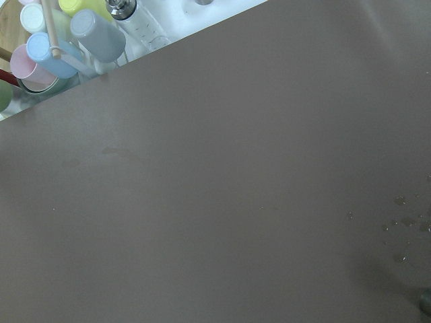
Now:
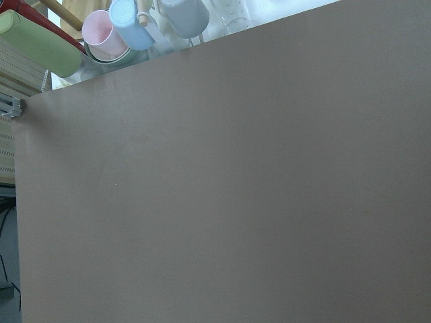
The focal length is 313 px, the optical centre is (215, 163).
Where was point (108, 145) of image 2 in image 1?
[43, 172]
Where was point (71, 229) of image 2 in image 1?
[17, 256]
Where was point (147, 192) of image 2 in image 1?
[83, 213]
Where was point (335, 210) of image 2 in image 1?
[249, 210]
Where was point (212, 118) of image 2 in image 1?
[134, 136]
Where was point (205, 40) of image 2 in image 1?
[129, 60]
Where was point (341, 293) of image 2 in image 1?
[261, 286]
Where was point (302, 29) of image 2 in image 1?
[206, 45]
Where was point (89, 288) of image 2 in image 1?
[39, 310]
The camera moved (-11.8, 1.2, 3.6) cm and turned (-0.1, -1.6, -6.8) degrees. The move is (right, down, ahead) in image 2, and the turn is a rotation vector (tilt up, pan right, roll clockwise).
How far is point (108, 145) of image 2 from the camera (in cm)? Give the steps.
In image 1: (43, 172)
Lens distortion: small
Corrected for the turn = (43, 172) rotated by (0.1, 1.6, 6.8) degrees = (54, 152)
Parallax in x = 54 − 108 = -54 px
Pixels from centre = 54 − 215 = -161 px
Depth = (focal length × move right − pixels from centre × move ahead) ÷ parallax = (313 × (-11.8) − (-161) × 3.6) ÷ (-54) = (-3693.4 − (-579.6)) ÷ (-54) = -3113.8 ÷ (-54) = 57.7 cm
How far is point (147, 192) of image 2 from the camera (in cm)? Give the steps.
In image 1: (83, 213)
Lens distortion: small
Corrected for the turn = (83, 213) rotated by (0.1, 1.6, 6.8) degrees = (88, 197)
Parallax in x = 88 − 147 = -59 px
Pixels from centre = 88 − 215 = -127 px
Depth = (focal length × move right − pixels from centre × move ahead) ÷ parallax = (313 × (-11.8) − (-127) × 3.6) ÷ (-59) = (-3693.4 − (-457.2)) ÷ (-59) = -3236.2 ÷ (-59) = 54.9 cm
